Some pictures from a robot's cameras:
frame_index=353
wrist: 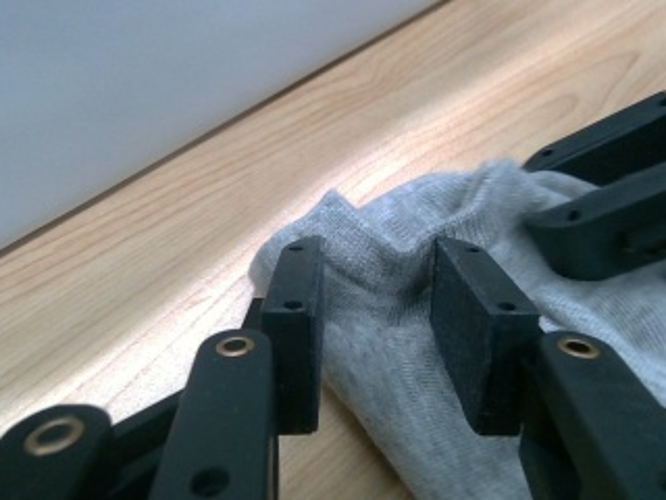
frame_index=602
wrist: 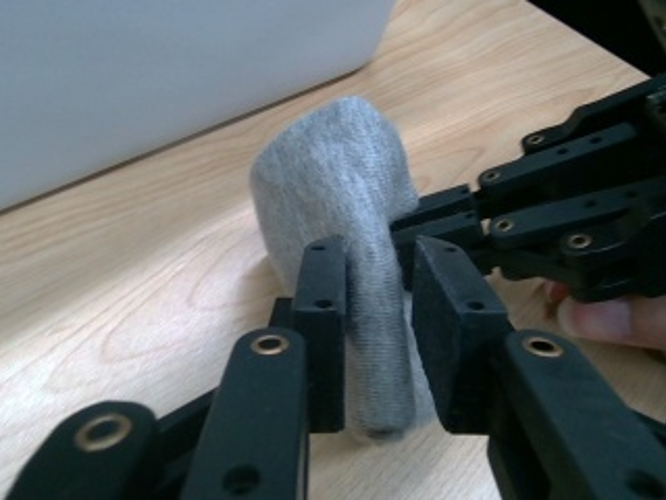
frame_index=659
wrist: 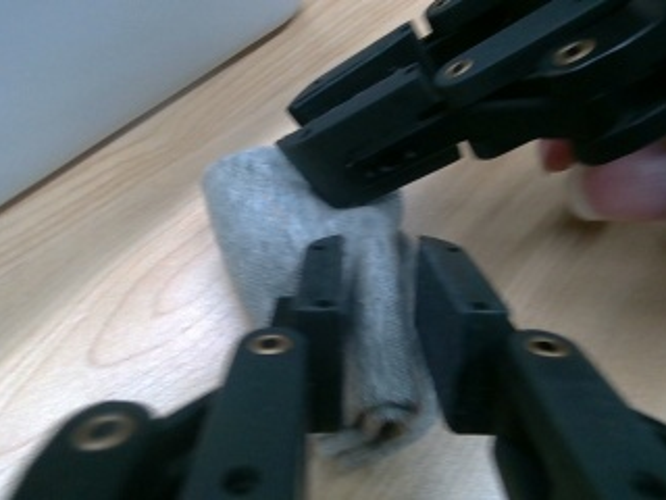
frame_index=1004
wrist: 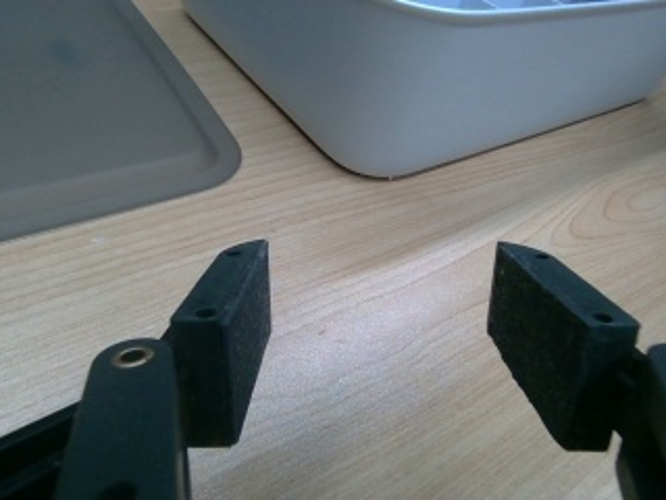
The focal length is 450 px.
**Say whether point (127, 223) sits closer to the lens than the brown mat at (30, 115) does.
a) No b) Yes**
b) Yes

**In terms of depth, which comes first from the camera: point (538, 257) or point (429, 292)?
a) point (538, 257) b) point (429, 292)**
a) point (538, 257)

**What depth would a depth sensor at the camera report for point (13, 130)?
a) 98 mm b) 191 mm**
b) 191 mm

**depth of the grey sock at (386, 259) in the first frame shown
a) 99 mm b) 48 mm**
a) 99 mm

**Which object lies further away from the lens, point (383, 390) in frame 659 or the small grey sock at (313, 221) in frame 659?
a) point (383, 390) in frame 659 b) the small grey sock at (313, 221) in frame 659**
b) the small grey sock at (313, 221) in frame 659

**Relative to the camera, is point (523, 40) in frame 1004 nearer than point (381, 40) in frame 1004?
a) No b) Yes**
a) No

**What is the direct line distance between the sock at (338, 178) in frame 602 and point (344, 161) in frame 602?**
6 mm

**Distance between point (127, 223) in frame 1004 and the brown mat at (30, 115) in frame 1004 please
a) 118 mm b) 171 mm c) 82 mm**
c) 82 mm

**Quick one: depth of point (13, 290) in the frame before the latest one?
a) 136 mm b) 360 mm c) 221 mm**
a) 136 mm

